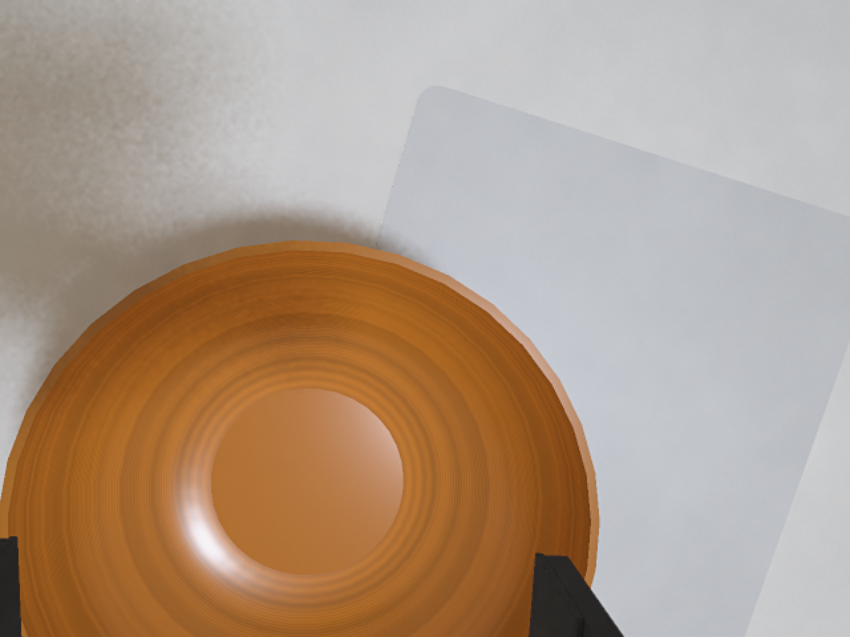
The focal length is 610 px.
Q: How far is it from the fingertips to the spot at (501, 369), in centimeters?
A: Around 13.4 centimeters, I'd say.
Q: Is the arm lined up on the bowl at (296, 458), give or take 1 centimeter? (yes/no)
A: no
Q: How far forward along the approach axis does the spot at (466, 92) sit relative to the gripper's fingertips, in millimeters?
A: The spot at (466, 92) is 154 millimeters ahead.
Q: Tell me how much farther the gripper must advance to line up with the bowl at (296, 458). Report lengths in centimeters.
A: Roughly 14.1 centimeters ahead of the tips.
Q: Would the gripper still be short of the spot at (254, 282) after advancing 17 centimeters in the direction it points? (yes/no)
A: no
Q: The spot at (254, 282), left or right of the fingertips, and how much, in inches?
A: That's 0.8 inches to the left.
